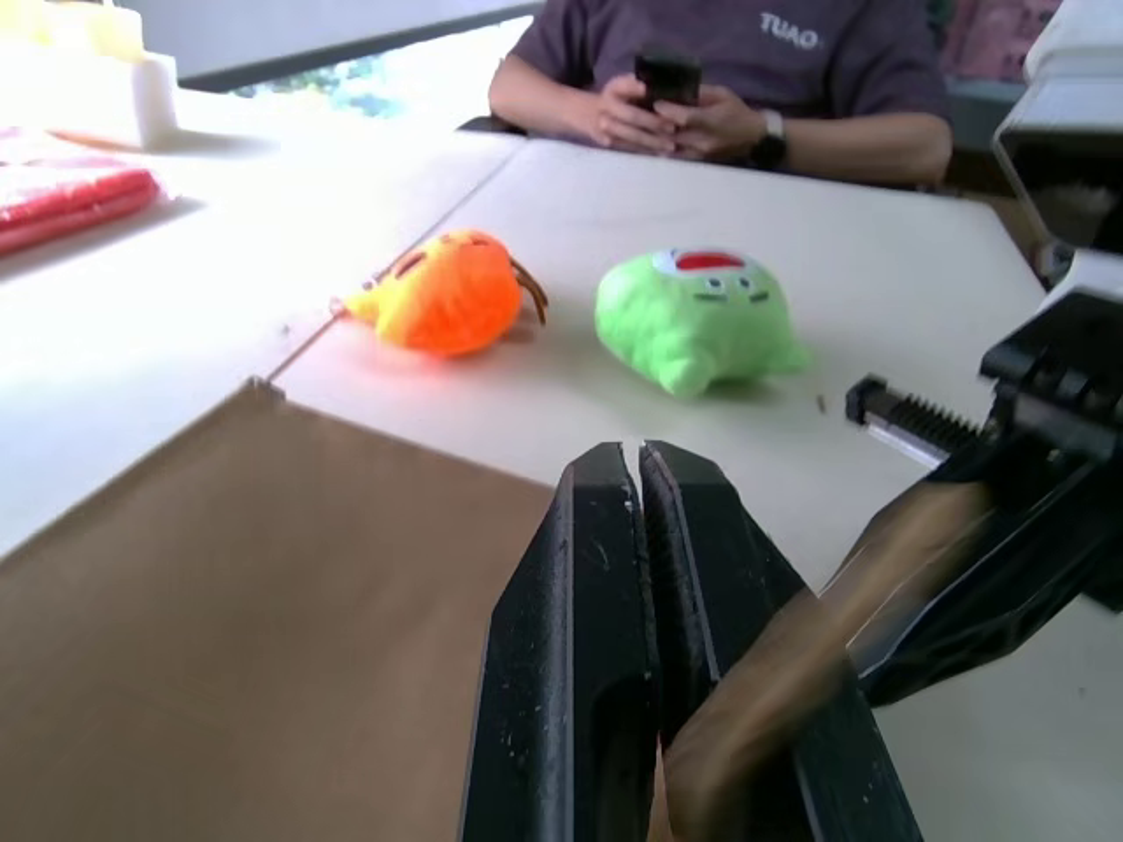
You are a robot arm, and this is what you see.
Prompt: After a quarter turn clockwise, is the green plush toy at (695, 320) below or above the orange toy at (450, 299)?
a) below b) above
Response: a)

Prompt: With only leftward moves allowed in the camera's view, which of the green plush toy at (695, 320) or the orange toy at (450, 299) should be moved to close the gap between them?
a) the green plush toy b) the orange toy
Response: a)

